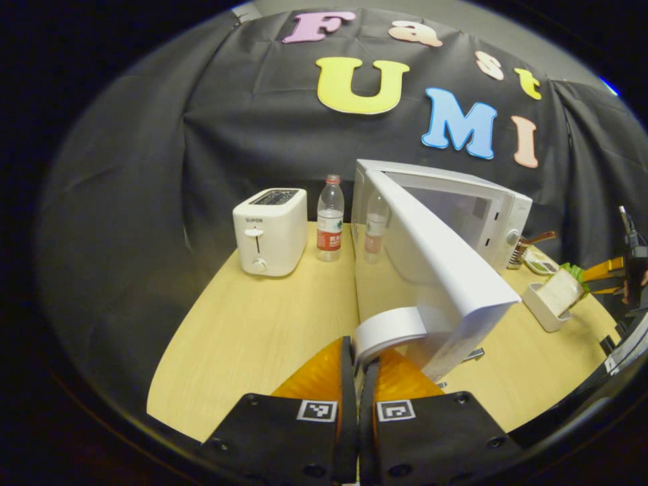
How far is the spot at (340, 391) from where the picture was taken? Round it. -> Close to 8 cm.
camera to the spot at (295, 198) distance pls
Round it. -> 50 cm or so.
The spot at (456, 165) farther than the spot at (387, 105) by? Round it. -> Around 9 cm, I think.
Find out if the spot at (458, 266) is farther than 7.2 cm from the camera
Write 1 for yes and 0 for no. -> 1
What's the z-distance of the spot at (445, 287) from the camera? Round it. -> Roughly 8 cm from the viewpoint.
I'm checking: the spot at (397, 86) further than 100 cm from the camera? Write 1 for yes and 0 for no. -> 0
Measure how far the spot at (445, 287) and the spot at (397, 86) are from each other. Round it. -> Somewhere around 85 cm.
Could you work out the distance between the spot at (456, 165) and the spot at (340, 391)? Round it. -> About 91 cm apart.
